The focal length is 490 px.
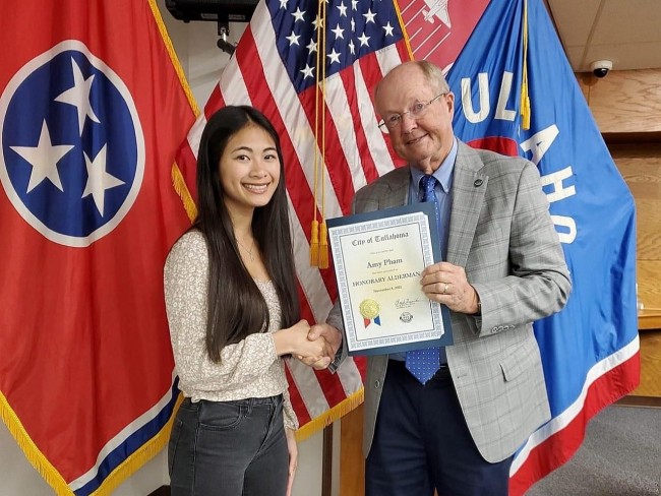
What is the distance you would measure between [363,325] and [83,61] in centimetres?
119

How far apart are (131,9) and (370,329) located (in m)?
1.30

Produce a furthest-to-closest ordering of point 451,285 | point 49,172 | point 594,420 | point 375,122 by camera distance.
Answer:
point 594,420
point 375,122
point 49,172
point 451,285

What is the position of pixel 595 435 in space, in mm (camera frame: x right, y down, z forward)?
(1766, 1251, 3248)

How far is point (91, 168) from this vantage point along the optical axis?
1.50 meters

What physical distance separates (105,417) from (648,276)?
3.65m

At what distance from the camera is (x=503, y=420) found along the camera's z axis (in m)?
1.08

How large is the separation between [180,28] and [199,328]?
1539mm

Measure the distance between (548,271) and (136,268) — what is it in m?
1.22

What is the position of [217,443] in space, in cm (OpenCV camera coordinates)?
(-24, 42, 104)

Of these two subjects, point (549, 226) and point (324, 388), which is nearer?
point (549, 226)

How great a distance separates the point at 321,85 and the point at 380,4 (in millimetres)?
357

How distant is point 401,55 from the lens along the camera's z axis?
5.57 feet

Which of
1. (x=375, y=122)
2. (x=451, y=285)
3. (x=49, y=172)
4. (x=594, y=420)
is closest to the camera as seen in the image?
(x=451, y=285)

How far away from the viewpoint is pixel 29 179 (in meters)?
1.40

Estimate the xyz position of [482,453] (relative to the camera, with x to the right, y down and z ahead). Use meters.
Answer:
(0.33, 0.45, 1.06)

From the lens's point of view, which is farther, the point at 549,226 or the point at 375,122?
the point at 375,122

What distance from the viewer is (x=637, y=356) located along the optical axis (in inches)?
71.4

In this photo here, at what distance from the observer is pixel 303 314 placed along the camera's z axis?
5.60ft

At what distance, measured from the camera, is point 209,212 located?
1.12 meters

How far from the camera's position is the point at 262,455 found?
3.70 ft

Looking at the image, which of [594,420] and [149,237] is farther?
[594,420]

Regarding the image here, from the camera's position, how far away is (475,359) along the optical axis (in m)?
1.07
